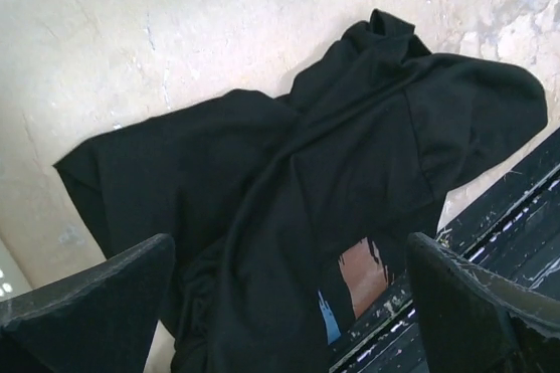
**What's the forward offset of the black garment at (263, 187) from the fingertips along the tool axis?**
approx. 97 mm

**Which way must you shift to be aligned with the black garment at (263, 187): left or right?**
left

